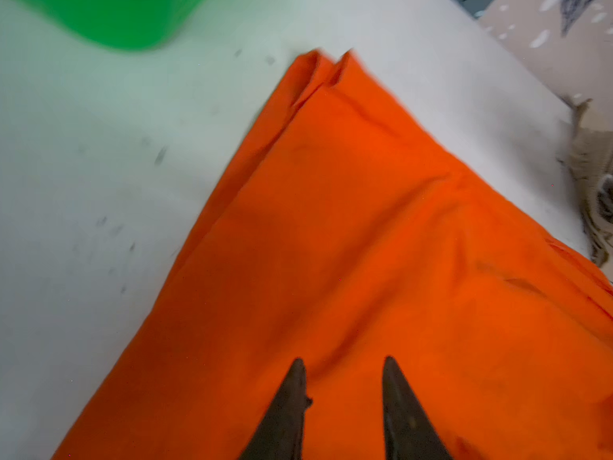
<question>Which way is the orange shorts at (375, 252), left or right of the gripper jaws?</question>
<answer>Right</answer>
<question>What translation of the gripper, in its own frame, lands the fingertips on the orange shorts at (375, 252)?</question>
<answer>2.7 cm right, 2.7 cm down, 11.0 cm forward</answer>
